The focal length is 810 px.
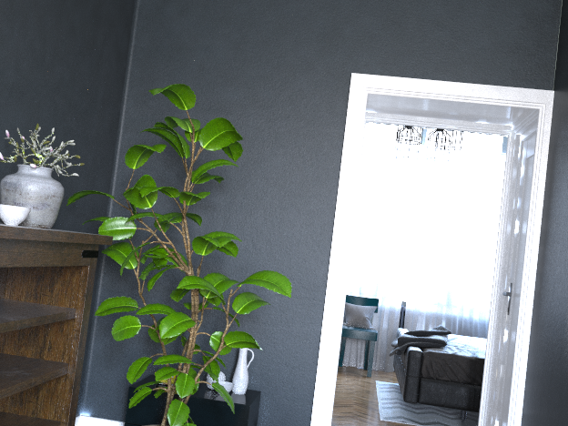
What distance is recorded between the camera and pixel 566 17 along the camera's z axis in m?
4.50

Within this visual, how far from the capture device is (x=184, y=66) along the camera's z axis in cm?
486

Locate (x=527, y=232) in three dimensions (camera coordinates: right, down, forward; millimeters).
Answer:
(1361, 108, 4607)

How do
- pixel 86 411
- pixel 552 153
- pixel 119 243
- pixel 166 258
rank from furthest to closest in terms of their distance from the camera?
pixel 86 411 → pixel 552 153 → pixel 119 243 → pixel 166 258

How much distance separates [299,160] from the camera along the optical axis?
4.76 metres

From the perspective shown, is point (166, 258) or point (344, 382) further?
point (344, 382)

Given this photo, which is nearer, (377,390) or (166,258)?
(166,258)

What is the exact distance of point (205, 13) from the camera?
16.0ft

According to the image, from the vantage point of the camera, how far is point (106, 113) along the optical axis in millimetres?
4614

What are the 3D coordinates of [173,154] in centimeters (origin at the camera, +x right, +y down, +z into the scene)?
(-67, -35, 483)

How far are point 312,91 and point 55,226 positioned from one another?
1.71 m

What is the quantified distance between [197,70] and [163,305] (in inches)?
66.9

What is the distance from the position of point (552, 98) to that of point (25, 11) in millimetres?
2892

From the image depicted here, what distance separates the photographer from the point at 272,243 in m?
4.75

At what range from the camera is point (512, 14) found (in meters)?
4.69

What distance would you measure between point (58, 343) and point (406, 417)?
383cm

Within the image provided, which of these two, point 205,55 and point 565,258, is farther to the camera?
point 205,55

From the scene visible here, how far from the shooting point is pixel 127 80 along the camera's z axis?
4885 mm

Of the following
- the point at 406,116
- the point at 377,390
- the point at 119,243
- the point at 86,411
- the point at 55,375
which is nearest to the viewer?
the point at 55,375

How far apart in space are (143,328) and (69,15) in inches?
74.5

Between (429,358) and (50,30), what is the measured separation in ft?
13.3

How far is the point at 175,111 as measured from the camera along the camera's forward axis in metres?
4.85

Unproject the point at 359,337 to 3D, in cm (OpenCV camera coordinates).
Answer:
(78, 130, 854)
